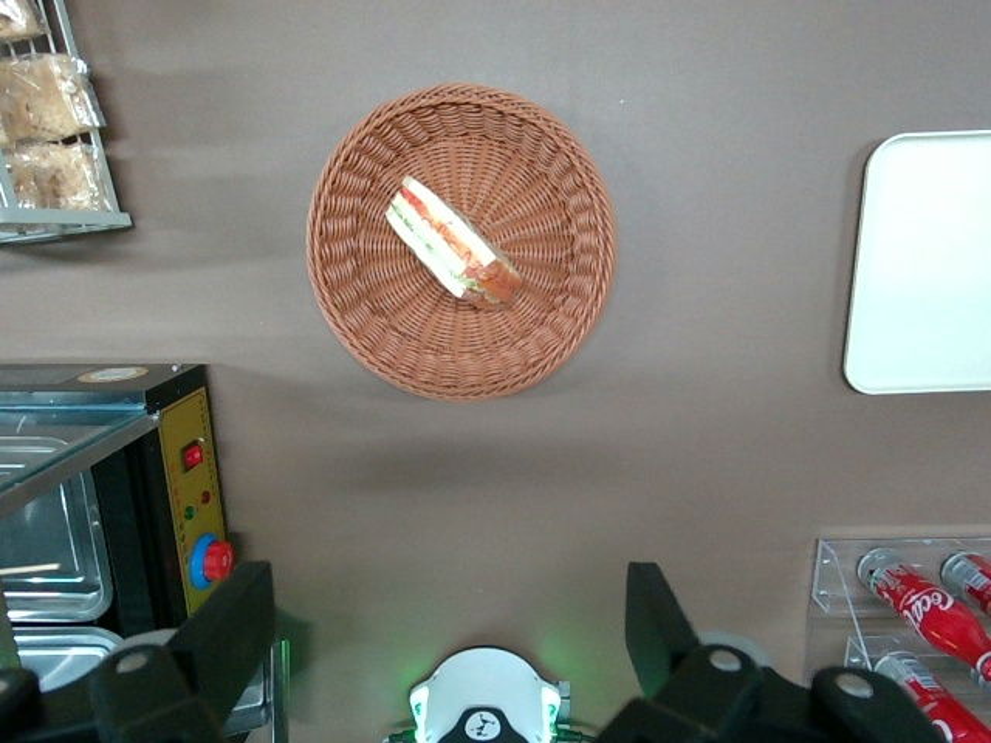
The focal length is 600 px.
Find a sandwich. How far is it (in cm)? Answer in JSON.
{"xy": [452, 242], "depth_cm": 51.8}
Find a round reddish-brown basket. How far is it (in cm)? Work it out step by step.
Location: (528, 171)
Edges: (461, 84), (461, 400)
Apparent size = 400 - 84 = 316 px
Actual size: about 29.3 cm
Distance from the camera = focal length * actual size / apparent size = 600 * 29.3 / 316 = 55.6 cm
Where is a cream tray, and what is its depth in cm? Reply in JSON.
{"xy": [929, 265], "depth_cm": 61.9}
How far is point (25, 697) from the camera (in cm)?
9.8
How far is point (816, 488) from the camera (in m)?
0.69
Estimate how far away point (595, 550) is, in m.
0.71
